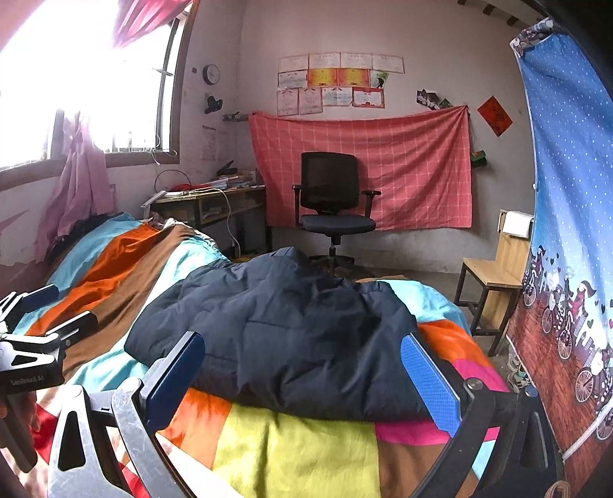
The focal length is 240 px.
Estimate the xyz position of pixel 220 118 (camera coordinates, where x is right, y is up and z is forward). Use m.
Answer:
(-0.713, 1.239, 1.609)

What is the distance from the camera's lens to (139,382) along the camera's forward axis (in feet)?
0.21

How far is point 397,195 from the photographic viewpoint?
5.828 feet

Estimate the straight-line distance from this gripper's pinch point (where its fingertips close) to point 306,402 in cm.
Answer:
17.7

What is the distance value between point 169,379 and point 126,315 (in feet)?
2.00

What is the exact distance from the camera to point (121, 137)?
0.85 meters

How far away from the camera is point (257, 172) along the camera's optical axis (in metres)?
1.88

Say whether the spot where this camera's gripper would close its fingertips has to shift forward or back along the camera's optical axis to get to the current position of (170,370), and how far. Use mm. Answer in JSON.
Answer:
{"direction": "back", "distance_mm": 54}

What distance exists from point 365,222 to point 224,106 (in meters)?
1.58

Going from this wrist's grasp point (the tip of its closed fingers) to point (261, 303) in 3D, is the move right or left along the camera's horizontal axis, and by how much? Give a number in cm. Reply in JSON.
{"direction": "left", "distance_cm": 6.4}

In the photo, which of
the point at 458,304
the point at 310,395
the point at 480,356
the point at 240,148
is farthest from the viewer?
the point at 240,148

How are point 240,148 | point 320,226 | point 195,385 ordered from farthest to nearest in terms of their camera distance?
point 240,148, point 320,226, point 195,385

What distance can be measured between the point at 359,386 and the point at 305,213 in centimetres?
172.6

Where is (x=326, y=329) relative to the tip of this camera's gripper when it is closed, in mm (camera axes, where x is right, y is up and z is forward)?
(28, -51, 178)

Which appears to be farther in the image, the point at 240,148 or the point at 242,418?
the point at 240,148

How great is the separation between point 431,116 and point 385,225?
1.08 metres

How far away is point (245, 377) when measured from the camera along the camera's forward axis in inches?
10.54

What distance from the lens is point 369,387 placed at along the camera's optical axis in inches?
9.80

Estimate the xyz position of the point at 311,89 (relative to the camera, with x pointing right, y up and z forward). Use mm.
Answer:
(60, 1531, 1637)

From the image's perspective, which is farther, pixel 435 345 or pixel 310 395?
pixel 435 345

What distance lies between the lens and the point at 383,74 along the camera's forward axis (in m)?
1.45

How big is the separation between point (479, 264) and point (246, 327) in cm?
118.3

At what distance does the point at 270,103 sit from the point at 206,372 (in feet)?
7.16

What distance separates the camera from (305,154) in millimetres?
1671

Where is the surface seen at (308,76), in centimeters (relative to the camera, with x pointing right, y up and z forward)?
(3.3, 166.8, 158.9)

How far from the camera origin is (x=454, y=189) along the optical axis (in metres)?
1.66

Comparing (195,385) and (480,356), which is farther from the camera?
(480,356)
